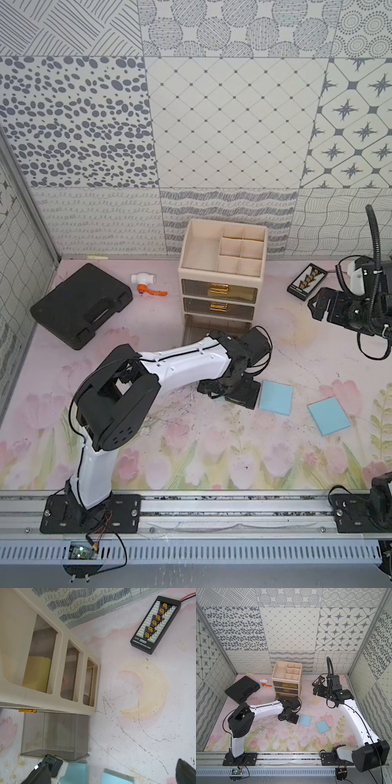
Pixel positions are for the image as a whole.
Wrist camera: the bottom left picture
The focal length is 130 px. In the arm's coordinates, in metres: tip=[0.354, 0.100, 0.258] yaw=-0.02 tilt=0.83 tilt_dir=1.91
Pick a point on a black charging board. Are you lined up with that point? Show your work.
Black charging board: pixel (155, 623)
Where the gripper would land if it went straight down: (149, 748)
Gap right in the picture ≈ 0.041 m
Gap up in the picture ≈ 0.293 m
Picture right, in the arm's axes = (cos(yaw), sin(yaw)) = (cos(-0.02), sin(-0.02)) = (1.000, -0.020)
Picture up, in the arm's axes = (-sin(yaw), cos(yaw)) = (0.020, 1.000)
Move = gap right · picture right + gap up · picture up = 0.041 · (1.000, -0.020) + 0.293 · (0.020, 1.000) = (0.047, 0.292) m
Goal = tip + move = (0.354, 0.100) + (0.047, 0.292) = (0.401, 0.392) m
Length of the move = √(0.047² + 0.292²) = 0.296 m
Lined up (within 0.02 m)? 0.296 ≥ 0.02, so no
